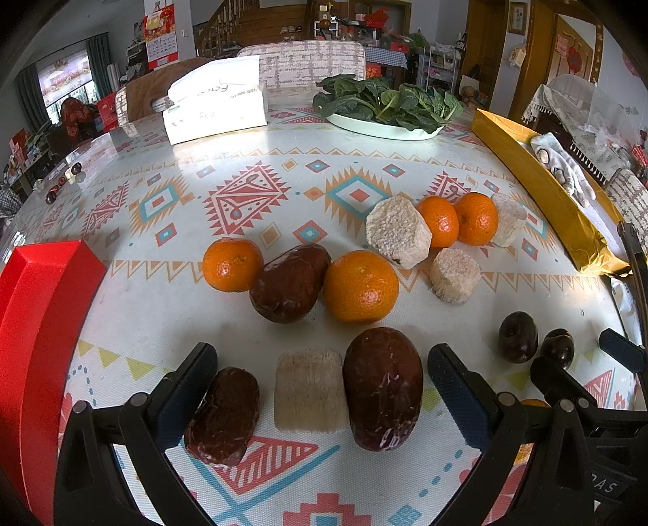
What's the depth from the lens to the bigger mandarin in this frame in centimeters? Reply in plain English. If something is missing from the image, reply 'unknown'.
Looks like 10.3 cm.
